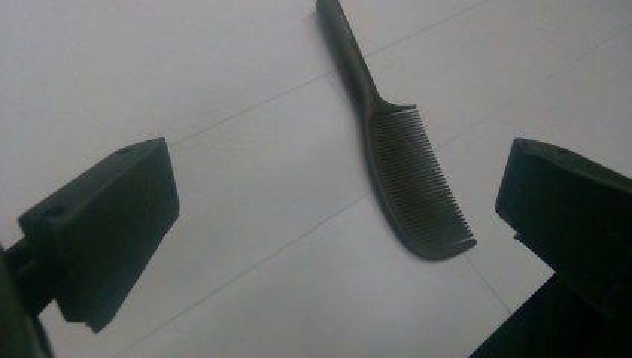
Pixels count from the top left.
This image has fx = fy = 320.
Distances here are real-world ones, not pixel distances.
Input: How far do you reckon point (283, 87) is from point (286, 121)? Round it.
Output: 1 inch
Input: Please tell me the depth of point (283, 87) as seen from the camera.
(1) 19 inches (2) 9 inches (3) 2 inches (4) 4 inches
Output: 2
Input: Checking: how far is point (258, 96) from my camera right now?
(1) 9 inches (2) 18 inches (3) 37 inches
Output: 1
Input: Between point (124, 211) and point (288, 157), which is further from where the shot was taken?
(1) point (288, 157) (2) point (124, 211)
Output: 1
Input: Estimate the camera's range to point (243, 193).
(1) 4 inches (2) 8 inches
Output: 2
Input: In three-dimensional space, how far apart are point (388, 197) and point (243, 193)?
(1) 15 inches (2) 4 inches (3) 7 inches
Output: 2
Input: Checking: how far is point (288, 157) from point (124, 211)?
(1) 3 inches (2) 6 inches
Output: 2
